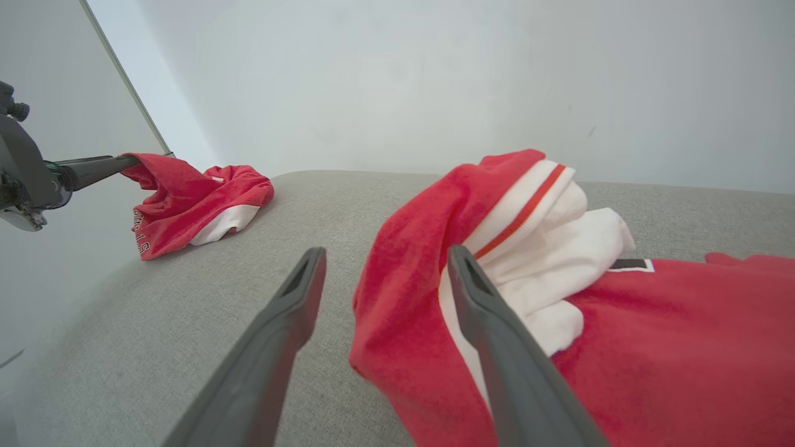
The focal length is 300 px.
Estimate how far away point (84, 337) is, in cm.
30.3
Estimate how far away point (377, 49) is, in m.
0.553
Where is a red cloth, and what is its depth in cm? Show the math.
Location: (191, 197)
Edges: (134, 207), (270, 182)
Span in pixels = √((270 − 134)² + (207 − 182)²) = 138 px
Physical span ≈ 17.9 cm
Distance = focal length × physical span / span in pixels = 300 × 17.9 / 138 = 38.9 cm
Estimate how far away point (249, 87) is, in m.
0.780
